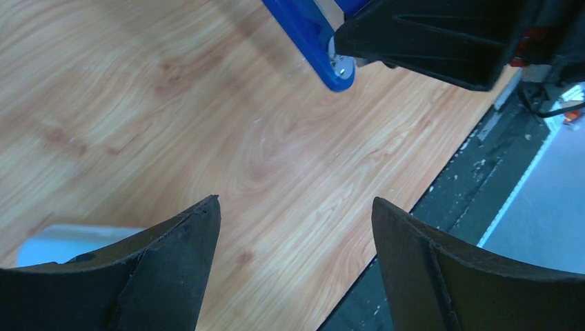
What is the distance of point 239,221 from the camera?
269mm

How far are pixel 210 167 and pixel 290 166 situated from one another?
0.075m

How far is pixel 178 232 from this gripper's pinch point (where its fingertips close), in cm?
6.5

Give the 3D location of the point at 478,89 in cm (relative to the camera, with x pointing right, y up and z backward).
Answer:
(8.2, 3.6, -13.5)

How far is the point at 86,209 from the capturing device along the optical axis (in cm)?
22.1

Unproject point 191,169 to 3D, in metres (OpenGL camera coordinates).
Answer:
(-0.089, -0.001, -0.250)

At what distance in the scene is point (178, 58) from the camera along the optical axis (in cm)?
24.1

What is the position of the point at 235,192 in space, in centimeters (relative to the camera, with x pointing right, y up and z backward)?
(-5.6, -2.1, -26.7)

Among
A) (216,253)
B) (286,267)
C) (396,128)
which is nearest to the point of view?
(216,253)

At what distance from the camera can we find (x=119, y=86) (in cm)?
22.5

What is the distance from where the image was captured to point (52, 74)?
0.684 feet

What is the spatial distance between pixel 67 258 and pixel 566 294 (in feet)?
0.763

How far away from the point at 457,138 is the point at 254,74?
10.60 inches

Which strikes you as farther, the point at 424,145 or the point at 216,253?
the point at 424,145

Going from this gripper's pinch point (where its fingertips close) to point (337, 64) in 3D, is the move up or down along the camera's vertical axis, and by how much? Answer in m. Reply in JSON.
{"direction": "up", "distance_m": 0.079}

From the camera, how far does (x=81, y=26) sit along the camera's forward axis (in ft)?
0.700

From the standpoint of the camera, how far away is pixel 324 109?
0.298 meters

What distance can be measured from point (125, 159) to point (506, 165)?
1.527 feet

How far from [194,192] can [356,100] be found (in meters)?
0.185

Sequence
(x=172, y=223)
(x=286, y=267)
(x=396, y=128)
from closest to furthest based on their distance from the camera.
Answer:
1. (x=172, y=223)
2. (x=286, y=267)
3. (x=396, y=128)

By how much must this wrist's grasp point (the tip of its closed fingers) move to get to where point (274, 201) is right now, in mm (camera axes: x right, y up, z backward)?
(-21, -14, -133)

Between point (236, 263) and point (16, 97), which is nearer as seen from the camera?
point (16, 97)

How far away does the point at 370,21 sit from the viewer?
141 mm

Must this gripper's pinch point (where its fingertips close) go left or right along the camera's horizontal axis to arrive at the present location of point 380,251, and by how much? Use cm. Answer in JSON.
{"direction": "right", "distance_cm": 3.8}

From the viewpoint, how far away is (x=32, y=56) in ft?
0.667

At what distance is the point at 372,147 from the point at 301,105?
9.4 cm

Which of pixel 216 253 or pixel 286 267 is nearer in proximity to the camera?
pixel 216 253
